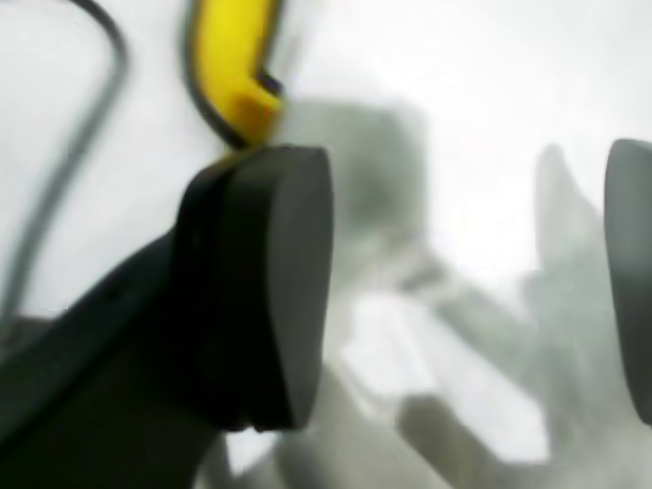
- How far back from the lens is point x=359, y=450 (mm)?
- About 149 millimeters.
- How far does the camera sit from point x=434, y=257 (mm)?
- About 159 millimeters.
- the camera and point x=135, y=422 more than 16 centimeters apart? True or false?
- False.
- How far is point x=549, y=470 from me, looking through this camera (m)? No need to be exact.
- About 0.15 meters.
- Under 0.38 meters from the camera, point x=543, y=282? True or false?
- True.
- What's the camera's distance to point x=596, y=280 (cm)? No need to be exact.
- About 16 centimeters.
